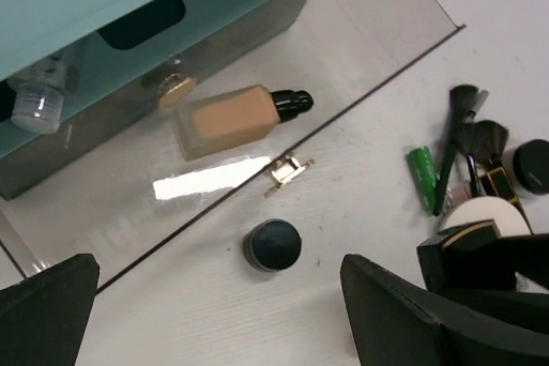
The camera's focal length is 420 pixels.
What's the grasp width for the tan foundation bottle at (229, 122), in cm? ~3.9 cm
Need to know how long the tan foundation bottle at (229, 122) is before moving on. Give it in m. ~0.101 m
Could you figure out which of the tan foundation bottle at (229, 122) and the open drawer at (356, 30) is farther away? the open drawer
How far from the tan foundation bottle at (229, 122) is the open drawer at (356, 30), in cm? ~26.6 cm
